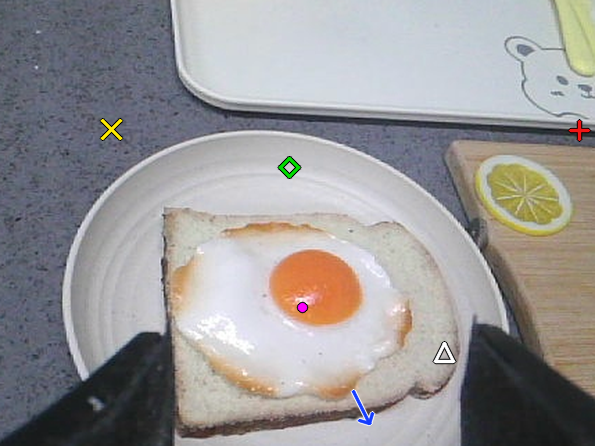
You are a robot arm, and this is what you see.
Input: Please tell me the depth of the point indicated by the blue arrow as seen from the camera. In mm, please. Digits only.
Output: 296
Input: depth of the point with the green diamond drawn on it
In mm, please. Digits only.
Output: 369
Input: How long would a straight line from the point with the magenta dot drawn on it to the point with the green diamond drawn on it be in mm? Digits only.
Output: 99
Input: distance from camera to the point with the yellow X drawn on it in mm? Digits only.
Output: 375
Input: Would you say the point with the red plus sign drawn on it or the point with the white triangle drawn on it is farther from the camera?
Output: point with the red plus sign drawn on it
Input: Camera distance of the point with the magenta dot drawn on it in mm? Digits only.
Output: 297
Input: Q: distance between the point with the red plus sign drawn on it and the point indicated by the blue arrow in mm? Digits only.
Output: 285
